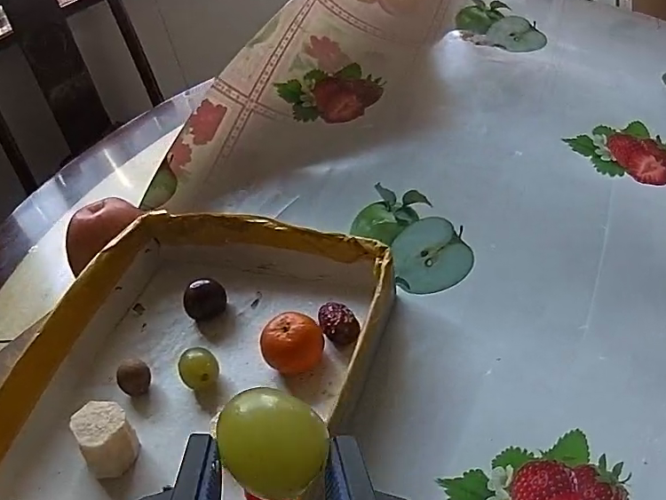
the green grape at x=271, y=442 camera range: 4.3 inches.
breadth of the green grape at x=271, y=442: 1.0 inches.
